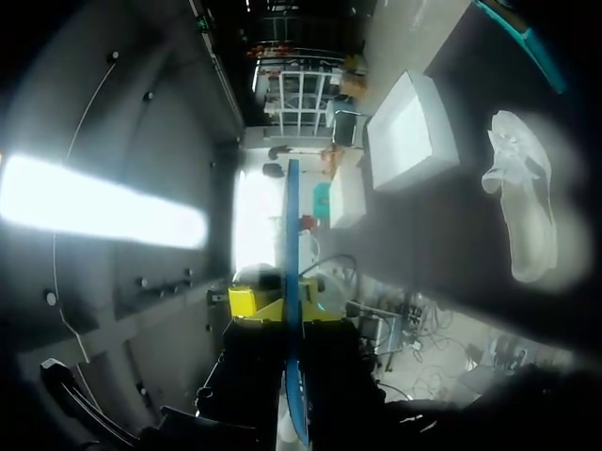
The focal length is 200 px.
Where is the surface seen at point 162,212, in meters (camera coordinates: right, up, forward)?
(-2.090, 0.218, 2.624)

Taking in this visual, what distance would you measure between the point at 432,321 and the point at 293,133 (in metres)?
4.881

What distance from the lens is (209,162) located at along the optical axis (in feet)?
13.353

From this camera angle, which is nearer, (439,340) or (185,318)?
(439,340)

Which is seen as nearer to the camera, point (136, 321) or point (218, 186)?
point (136, 321)

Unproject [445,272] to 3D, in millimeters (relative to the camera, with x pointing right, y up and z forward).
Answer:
(403, -124, 410)

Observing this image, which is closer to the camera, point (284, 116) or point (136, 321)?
point (136, 321)

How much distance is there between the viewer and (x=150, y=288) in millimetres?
2319

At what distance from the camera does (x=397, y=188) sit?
0.649 metres

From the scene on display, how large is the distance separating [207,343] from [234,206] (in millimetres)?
3556

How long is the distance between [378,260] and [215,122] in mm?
4394

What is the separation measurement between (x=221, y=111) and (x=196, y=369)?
5930 mm

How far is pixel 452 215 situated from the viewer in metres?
0.389

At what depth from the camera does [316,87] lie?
3.267 m

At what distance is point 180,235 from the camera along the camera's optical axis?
3.167 m

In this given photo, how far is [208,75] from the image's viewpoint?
270.2 cm

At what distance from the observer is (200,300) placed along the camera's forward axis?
3.701m
